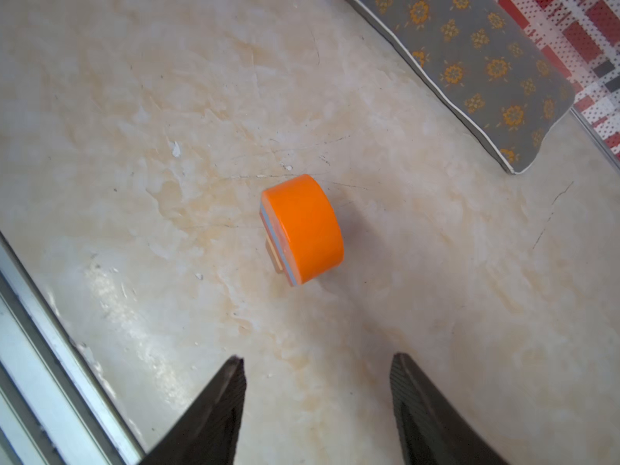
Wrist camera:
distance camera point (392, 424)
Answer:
10.4 in.
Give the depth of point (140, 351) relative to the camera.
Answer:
9.3 in.
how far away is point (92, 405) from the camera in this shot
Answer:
8.7 in.
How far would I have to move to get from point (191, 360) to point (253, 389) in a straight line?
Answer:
2.5 in.
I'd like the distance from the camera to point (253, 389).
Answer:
9.7 in.
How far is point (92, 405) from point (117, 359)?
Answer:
1.4 in.
